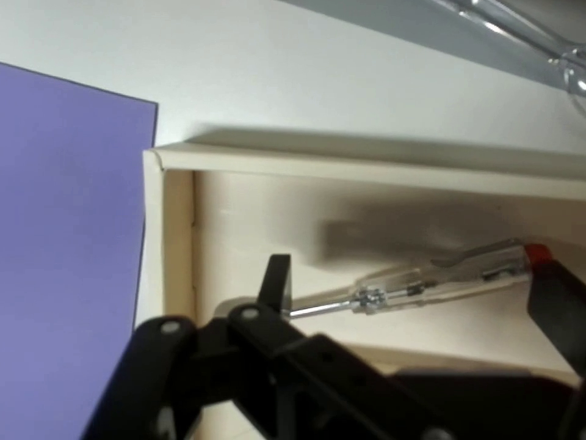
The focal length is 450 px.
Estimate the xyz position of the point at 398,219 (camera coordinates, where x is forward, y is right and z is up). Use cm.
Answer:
(17.2, 4.1, 0.0)

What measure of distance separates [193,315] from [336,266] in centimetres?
6.7

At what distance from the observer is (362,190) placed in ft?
0.561

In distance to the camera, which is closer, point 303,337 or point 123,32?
point 303,337

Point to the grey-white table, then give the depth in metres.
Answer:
(241,73), 0.168 metres

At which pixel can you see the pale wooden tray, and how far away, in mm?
[364,169], 147 mm

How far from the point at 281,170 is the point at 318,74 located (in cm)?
4.0

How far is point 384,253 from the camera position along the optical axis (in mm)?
176

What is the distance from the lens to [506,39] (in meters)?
0.150

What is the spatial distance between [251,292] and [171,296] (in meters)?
0.032

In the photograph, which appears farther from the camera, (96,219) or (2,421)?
(2,421)

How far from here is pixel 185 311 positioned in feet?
0.626

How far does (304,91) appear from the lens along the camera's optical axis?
166 mm

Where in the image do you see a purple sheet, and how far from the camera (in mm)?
(41,244), 203 mm

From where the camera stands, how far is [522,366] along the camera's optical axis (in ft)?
0.589

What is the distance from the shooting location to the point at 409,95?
0.526ft

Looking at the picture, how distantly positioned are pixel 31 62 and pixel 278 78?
0.096 meters

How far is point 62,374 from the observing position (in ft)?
0.725

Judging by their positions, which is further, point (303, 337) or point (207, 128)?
point (207, 128)

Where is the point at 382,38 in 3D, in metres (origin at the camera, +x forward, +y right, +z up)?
(0.157, 0.032, 0.064)
